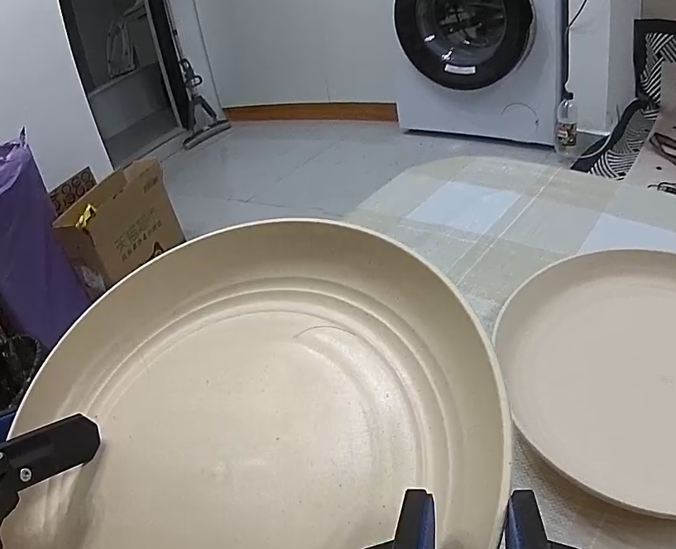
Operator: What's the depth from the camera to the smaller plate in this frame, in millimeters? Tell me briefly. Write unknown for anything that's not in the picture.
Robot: Close to 253 mm.
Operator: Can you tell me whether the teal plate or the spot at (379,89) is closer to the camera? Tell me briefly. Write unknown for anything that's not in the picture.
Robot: unknown
